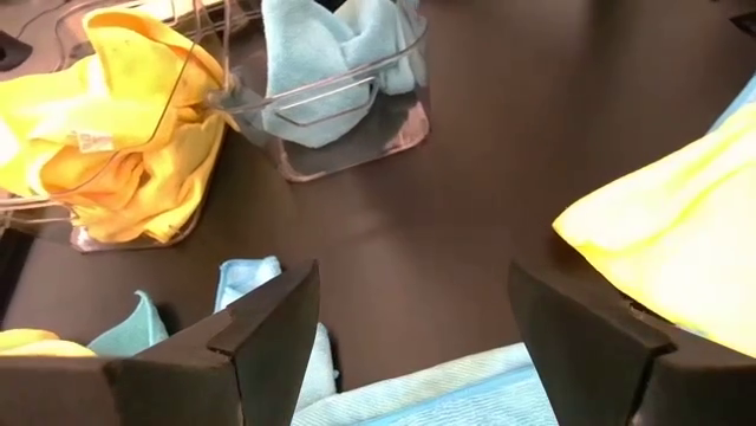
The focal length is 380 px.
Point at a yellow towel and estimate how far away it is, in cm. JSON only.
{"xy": [111, 146], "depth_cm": 28.2}
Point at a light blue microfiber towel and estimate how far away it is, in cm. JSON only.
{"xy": [139, 331], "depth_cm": 29.7}
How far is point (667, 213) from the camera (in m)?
0.243
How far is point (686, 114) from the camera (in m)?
0.301
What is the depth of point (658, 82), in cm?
32.4
